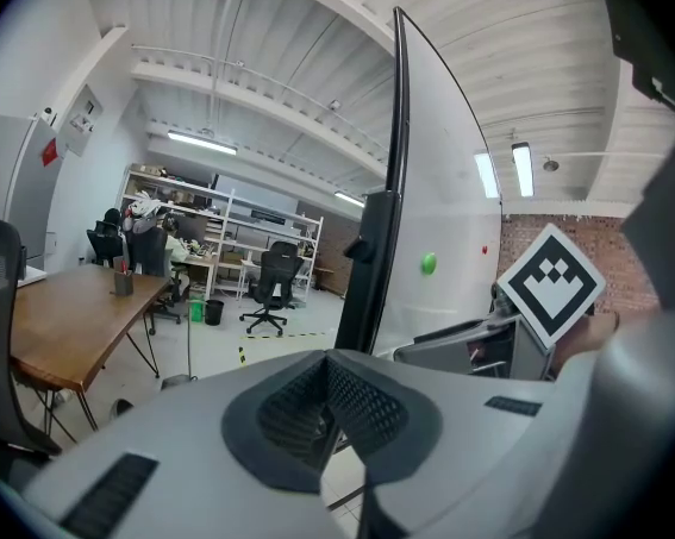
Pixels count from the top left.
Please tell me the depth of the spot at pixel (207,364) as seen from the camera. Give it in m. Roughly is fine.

1.6 m.

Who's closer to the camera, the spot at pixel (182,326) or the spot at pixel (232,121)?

The spot at pixel (182,326).

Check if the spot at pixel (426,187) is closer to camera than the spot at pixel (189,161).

Yes.

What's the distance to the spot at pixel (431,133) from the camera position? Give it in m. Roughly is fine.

0.3 m.

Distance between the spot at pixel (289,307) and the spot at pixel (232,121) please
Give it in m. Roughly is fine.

4.1 m.

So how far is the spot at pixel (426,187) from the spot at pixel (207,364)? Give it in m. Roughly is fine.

2.4 m.

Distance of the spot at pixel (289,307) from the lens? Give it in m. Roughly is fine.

4.2 m.

